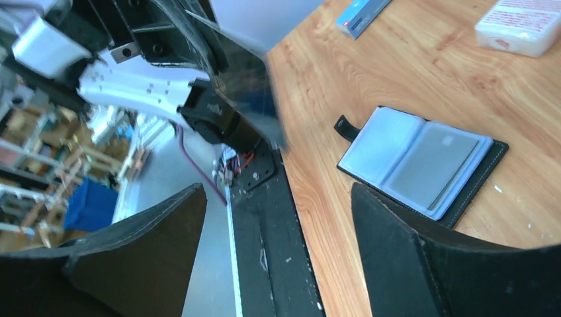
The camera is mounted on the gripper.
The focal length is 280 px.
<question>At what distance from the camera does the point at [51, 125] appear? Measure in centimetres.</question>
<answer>333.0 cm.</answer>
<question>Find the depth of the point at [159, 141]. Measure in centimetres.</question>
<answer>85.3 cm.</answer>
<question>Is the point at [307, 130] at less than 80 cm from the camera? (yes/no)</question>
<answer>Yes.</answer>
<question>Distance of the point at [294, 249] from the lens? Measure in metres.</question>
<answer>0.372 m.</answer>
